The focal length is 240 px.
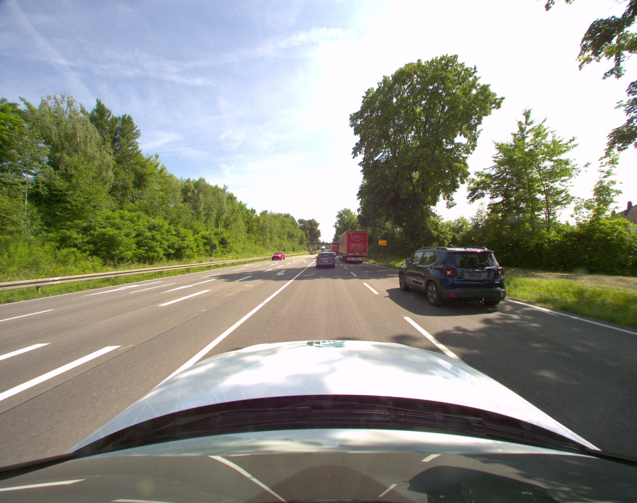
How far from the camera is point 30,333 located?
205 inches

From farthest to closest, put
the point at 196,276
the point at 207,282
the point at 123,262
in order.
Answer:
the point at 123,262 → the point at 196,276 → the point at 207,282

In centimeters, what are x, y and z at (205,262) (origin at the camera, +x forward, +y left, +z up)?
(3032, 1495, -160)

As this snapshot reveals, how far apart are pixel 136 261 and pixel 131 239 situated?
219cm

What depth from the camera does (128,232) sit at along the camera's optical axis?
21553 millimetres

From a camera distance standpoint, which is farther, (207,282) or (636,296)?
(207,282)

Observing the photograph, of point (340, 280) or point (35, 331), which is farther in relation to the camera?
point (340, 280)

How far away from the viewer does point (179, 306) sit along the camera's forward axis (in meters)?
7.26

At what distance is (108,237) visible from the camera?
65.6 feet

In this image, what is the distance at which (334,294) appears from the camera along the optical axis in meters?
8.56

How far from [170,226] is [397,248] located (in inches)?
1265

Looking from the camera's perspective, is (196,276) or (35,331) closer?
(35,331)

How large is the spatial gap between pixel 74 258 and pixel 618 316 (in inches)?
1082

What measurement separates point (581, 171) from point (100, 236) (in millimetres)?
33830

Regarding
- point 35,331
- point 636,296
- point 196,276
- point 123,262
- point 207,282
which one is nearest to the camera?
point 35,331

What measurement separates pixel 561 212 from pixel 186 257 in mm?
34192

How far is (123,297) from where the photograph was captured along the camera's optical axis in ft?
31.5

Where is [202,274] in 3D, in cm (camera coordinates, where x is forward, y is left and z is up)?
(1976, 1002, -203)

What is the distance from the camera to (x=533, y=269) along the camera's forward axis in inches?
624

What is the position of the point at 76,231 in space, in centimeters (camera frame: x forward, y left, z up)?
(1878, 1940, 147)

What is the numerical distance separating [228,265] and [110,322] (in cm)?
2724

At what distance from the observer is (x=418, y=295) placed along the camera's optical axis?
8.05 meters

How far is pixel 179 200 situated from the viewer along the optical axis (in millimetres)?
36917
